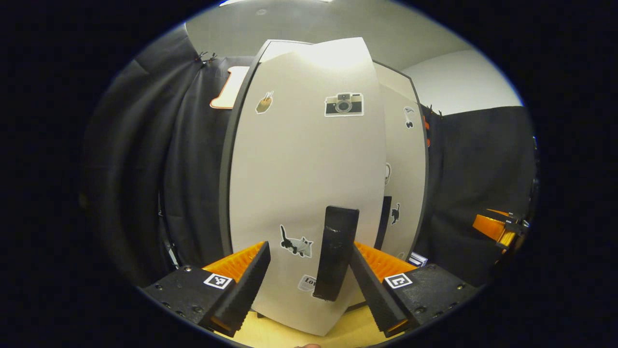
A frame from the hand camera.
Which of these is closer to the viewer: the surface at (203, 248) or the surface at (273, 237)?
The surface at (273, 237).
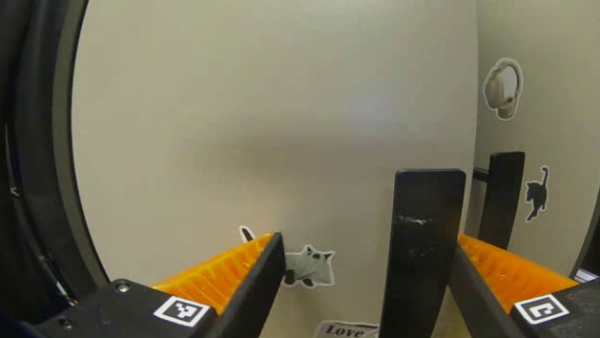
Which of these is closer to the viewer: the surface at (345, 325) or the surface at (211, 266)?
The surface at (211, 266).
